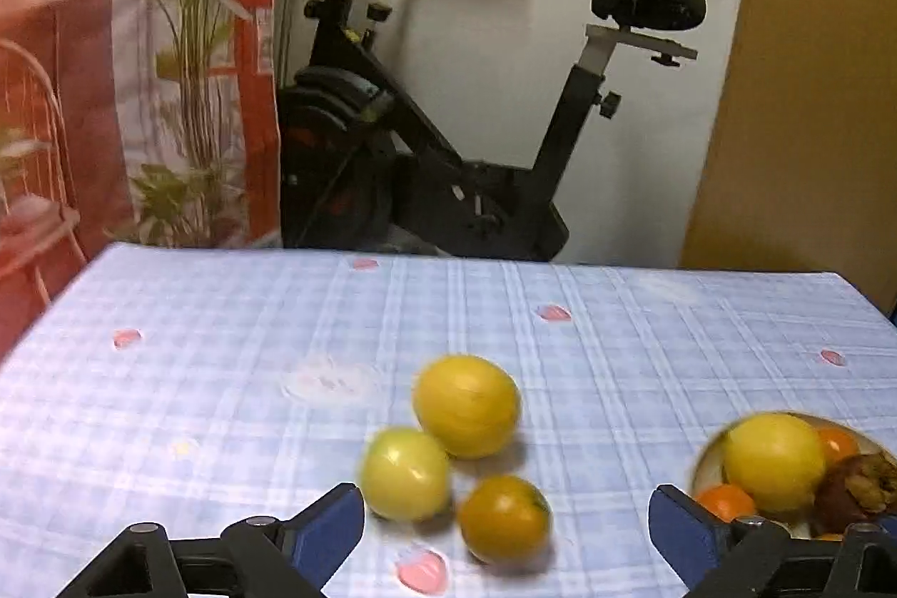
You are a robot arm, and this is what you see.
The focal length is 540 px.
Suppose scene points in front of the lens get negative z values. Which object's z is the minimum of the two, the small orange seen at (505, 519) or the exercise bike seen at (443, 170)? the exercise bike
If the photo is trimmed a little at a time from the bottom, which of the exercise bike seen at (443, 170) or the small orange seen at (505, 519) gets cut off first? the small orange
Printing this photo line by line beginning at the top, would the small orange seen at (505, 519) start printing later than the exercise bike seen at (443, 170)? yes
